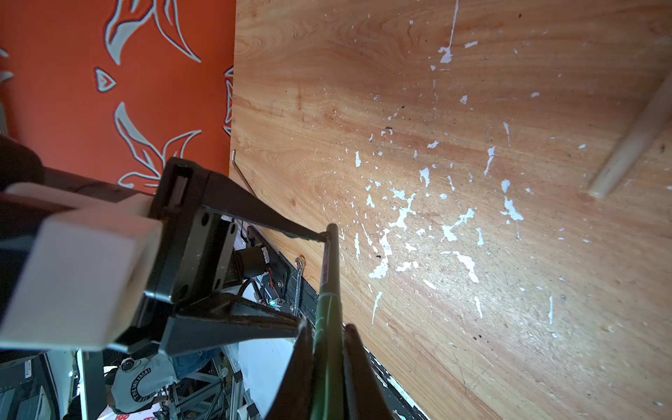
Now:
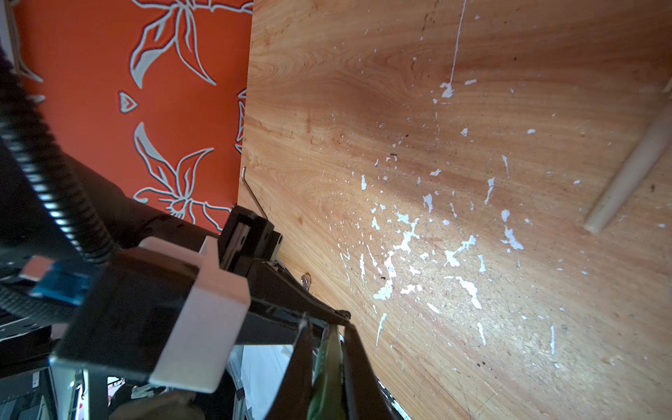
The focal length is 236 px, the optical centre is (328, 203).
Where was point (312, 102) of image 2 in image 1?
[303, 77]
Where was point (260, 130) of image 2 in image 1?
[249, 110]
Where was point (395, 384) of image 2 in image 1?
[391, 360]
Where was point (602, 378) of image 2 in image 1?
[600, 345]
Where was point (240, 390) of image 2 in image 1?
[238, 372]
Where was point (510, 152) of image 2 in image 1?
[511, 118]
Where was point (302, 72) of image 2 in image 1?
[291, 44]
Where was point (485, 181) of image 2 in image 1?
[485, 151]
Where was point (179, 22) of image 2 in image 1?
out of view
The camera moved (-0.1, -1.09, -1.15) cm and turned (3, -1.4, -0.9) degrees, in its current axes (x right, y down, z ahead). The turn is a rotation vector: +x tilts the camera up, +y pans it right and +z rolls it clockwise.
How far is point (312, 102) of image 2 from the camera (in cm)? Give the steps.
In image 1: (303, 77)
Lens distortion: small, but non-square pixels can throw off triangulation
Depth by eye ≈ 41.4 cm
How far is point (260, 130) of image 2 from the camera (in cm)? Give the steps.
In image 1: (249, 110)
Lens distortion: small
With the camera's turn undone = (249, 110) rotated by (-3, 1.4, 0.9) degrees = (258, 124)
Shift in y = 124 - 130 = -6 px, too small to triangulate
Depth by eye ≈ 58.3 cm
